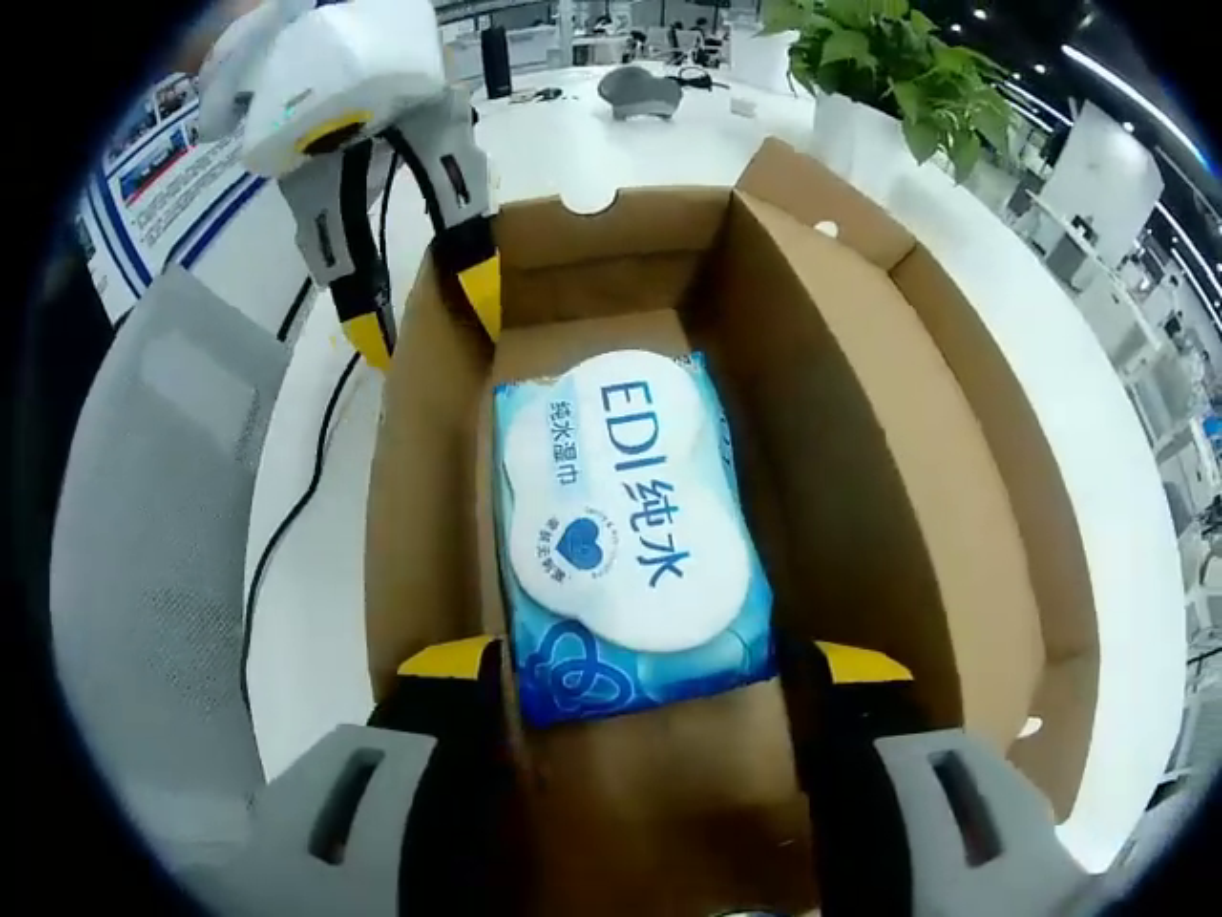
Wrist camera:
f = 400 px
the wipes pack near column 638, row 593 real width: 8 centimeters
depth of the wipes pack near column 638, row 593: 11 centimeters
